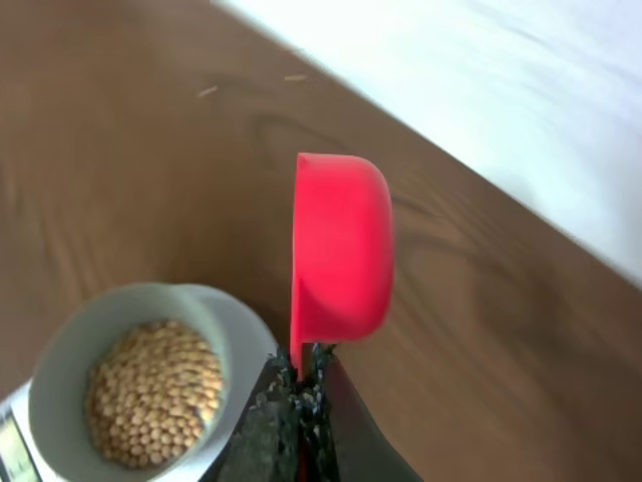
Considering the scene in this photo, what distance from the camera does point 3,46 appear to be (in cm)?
55.4

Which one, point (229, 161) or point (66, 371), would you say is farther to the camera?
point (229, 161)

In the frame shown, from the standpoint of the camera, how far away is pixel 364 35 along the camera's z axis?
0.416 m

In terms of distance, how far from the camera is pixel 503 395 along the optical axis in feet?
1.034

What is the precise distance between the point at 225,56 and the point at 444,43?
27.9cm

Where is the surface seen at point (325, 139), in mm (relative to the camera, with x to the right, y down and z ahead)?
(4, -103, 443)

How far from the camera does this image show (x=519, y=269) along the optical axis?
36.3 cm

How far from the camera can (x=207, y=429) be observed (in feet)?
0.867

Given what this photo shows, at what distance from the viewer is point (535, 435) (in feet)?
0.989

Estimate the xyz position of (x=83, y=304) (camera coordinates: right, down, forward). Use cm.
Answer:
(-20.5, 5.5, 36.1)

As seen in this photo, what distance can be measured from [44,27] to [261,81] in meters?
0.344

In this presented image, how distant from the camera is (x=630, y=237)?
33.6 centimetres

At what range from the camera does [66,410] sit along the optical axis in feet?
0.854

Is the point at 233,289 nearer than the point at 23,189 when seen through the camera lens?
Yes

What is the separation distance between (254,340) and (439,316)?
0.145 m

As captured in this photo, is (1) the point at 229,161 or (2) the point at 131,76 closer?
(1) the point at 229,161

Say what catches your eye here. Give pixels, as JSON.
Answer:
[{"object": "scoop", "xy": [339, 248]}]

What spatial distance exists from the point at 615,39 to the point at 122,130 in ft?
1.440
